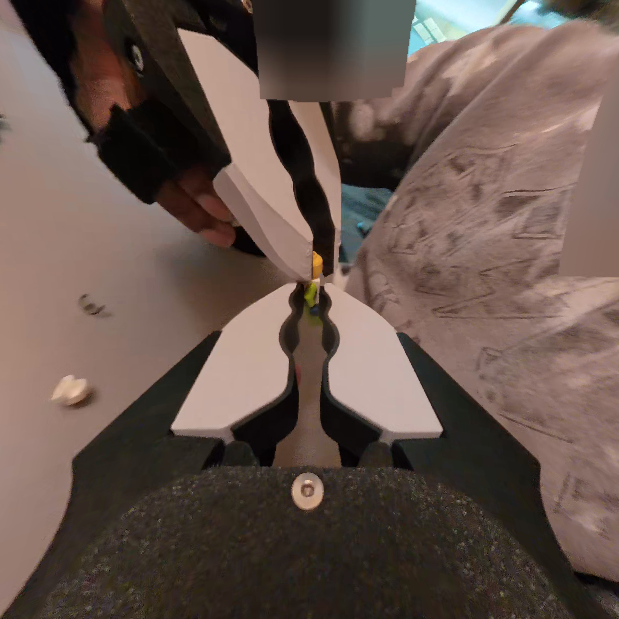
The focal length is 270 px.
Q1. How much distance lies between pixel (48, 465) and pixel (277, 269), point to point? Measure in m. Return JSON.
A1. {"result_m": 0.233}

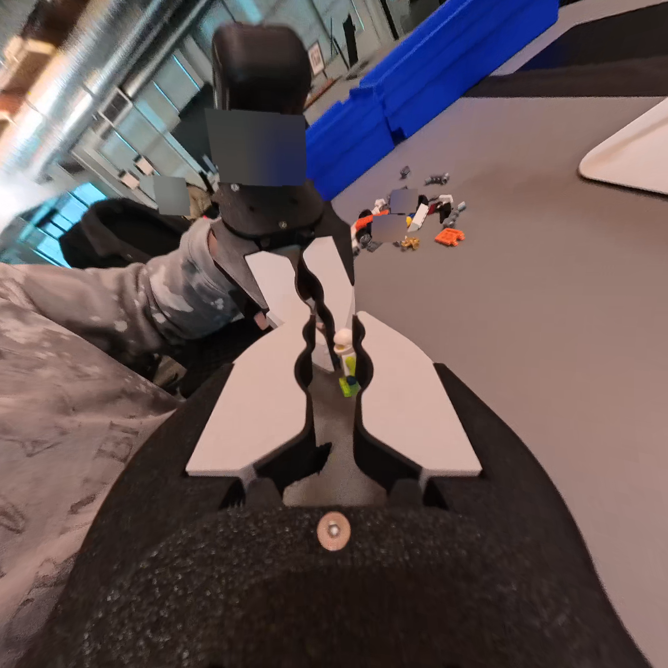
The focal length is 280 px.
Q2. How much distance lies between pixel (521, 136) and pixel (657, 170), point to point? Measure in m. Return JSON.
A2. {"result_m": 0.165}

